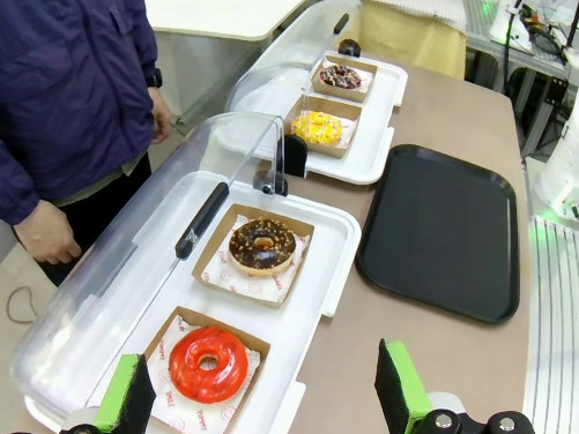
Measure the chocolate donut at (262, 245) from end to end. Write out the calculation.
Physical span ≈ 9.1 cm
Opposite edges: (229, 247), (295, 247)
Span in the image = 295 − 229 = 66 px
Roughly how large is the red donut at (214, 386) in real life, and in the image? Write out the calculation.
Physical span ≈ 8.9 cm
Opposite edges: (172, 350), (244, 379)
Span in the image = √((244 − 172)² + (379 − 350)²) = 78 px
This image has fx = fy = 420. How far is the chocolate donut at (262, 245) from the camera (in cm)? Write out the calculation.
Distance from the camera = focal length × physical span / span in the image = 420 × 9.1 / 66 = 57.9 cm
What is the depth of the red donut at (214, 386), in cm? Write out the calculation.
Distance from the camera = focal length × physical span / span in the image = 420 × 8.9 / 78 = 47.9 cm
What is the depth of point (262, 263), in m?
0.56
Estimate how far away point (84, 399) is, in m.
0.47
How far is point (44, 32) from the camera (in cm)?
50.0
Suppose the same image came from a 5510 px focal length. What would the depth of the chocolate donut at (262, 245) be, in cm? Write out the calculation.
Distance from the camera = focal length × physical span / span in the image = 5510 × 9.1 / 66 = 759.7 cm
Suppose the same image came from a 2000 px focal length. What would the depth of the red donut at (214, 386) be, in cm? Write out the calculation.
Distance from the camera = focal length × physical span / span in the image = 2000 × 8.9 / 78 = 228.2 cm
